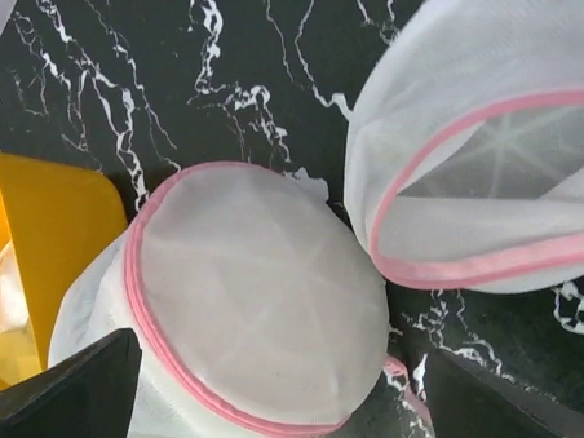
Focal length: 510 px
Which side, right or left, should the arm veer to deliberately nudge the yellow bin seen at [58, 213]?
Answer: left
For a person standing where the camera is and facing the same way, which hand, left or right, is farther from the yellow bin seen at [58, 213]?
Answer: right
